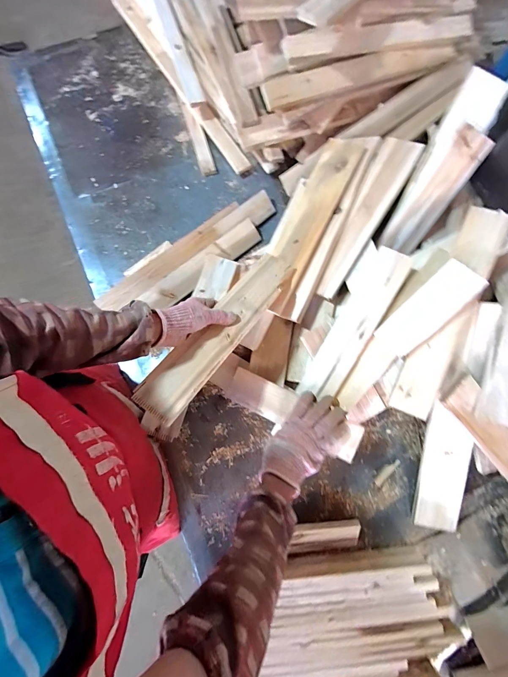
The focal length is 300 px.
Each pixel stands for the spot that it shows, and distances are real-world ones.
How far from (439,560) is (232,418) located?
0.511 metres

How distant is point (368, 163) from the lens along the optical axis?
62.8 cm

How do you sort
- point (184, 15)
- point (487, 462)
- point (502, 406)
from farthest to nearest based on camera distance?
point (184, 15)
point (487, 462)
point (502, 406)

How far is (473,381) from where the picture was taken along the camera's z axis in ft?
1.738

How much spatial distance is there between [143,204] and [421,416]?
30.60 inches

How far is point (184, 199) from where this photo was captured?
75.5 cm

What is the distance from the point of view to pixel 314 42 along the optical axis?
586 mm

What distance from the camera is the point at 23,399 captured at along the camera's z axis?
23.5 cm

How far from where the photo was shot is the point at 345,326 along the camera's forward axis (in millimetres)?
585

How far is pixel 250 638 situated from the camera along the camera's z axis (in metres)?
0.291

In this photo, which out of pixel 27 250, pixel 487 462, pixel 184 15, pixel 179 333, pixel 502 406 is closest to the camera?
pixel 179 333

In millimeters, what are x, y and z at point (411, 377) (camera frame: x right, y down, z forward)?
(287, 71, 547)

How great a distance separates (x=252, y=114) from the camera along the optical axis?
682mm

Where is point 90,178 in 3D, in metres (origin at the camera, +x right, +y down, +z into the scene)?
(-0.412, -0.401, 0.757)

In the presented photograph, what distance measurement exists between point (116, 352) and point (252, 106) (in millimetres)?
641

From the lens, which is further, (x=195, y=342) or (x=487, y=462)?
(x=487, y=462)

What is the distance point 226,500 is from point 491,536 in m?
0.557

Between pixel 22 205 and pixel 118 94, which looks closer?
pixel 118 94

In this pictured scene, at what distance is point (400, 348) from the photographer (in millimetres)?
557

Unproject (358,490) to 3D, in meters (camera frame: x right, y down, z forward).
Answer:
(0.221, 0.321, 0.636)

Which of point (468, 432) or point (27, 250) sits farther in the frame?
point (27, 250)

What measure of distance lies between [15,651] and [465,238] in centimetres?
72.1

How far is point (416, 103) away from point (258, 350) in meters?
0.666
